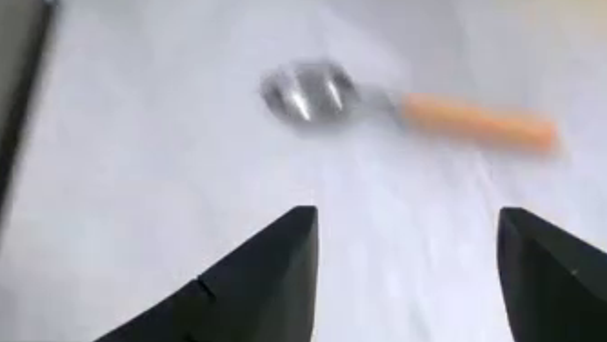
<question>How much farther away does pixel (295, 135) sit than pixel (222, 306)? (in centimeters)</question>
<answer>30.9</answer>
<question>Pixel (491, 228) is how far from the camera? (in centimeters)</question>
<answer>32.4</answer>
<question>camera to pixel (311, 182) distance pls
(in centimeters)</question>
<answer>35.6</answer>
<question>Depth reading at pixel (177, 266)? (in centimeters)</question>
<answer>33.3</answer>
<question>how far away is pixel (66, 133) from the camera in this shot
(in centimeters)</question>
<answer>40.0</answer>
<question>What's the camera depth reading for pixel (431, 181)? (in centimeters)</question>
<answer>34.6</answer>
